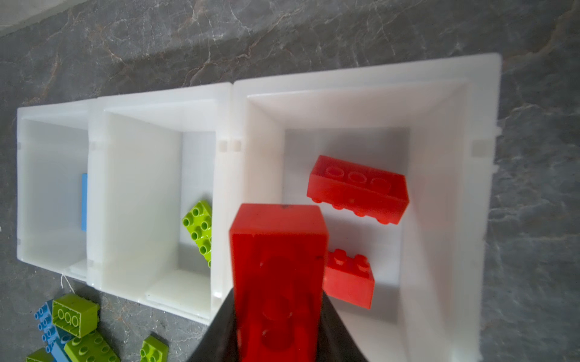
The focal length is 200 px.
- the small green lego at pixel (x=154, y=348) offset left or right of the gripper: left 14.4 cm
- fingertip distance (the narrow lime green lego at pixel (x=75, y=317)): 34.7 cm
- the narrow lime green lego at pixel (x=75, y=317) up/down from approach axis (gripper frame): down 18.9 cm
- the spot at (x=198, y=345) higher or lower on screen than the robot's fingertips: lower
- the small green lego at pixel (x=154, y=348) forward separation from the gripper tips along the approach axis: 6.9 cm
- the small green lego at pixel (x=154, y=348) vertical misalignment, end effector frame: down 18.5 cm
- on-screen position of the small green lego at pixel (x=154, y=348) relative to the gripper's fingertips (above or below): below
